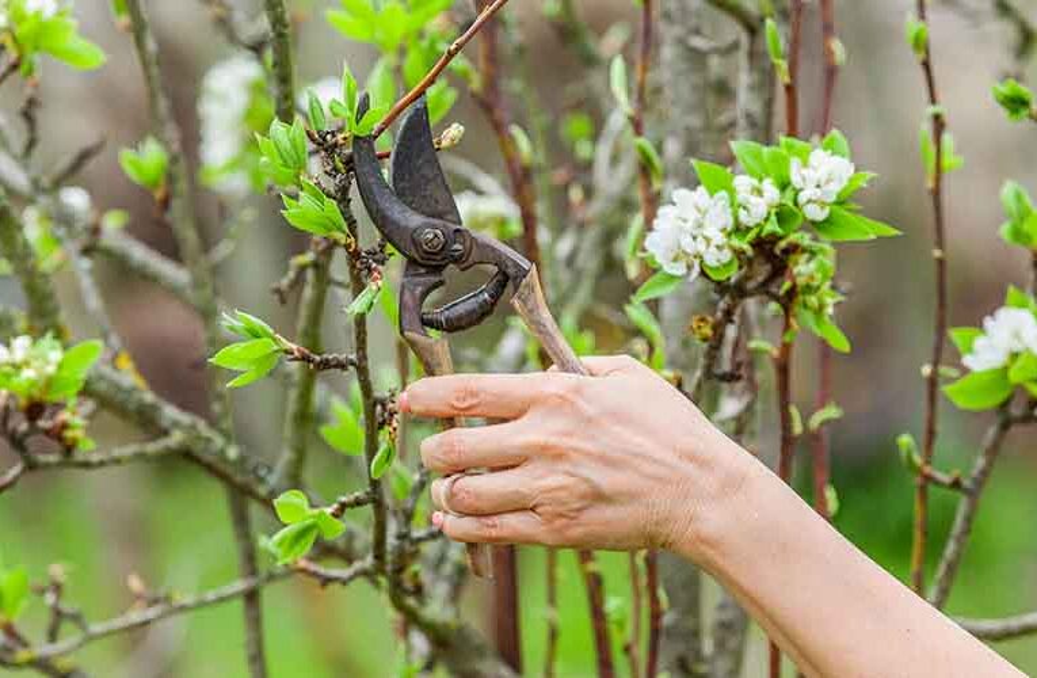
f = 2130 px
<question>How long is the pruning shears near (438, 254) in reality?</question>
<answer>roughly 20.5 centimeters</answer>
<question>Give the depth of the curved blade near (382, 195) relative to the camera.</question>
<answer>roughly 88.2 centimeters</answer>
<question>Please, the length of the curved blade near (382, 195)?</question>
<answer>roughly 7.0 centimeters</answer>
